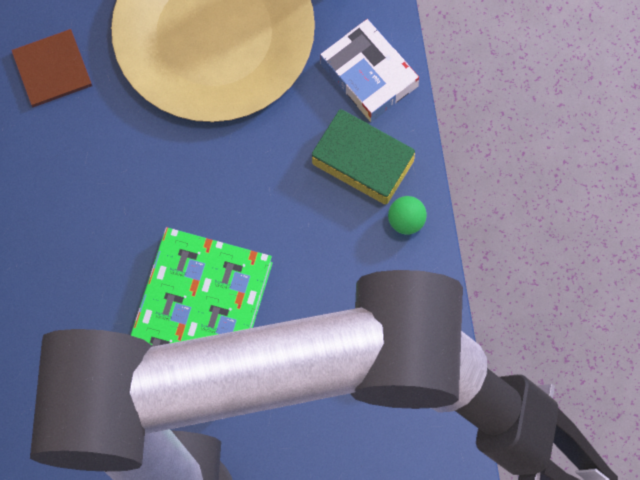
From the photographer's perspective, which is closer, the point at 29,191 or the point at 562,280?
the point at 29,191

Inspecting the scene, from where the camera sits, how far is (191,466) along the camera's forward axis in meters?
1.80

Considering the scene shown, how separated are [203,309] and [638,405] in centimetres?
116.0

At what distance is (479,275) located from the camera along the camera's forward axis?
3.07 metres

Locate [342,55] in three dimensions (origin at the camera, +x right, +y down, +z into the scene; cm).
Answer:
(2.6, -21.0, 213.4)

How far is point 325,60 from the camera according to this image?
6.997ft

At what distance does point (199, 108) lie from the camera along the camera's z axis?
2132 millimetres

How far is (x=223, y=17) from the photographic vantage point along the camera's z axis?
7.143 feet

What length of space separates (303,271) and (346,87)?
0.716 feet

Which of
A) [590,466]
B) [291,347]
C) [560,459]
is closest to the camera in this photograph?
[291,347]

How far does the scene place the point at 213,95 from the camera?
2144 mm

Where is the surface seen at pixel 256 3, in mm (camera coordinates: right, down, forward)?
(-74, -276, 2182)

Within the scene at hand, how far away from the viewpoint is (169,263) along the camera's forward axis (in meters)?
2.07

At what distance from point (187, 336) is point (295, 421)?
0.15 metres

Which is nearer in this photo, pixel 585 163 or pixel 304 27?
pixel 304 27

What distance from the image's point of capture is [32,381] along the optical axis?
2057 millimetres

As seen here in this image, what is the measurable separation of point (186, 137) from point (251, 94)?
8.9 cm

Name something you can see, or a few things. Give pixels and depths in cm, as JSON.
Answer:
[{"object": "box", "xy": [369, 70], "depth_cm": 212.8}, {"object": "sponge", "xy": [363, 156], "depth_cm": 209.3}]
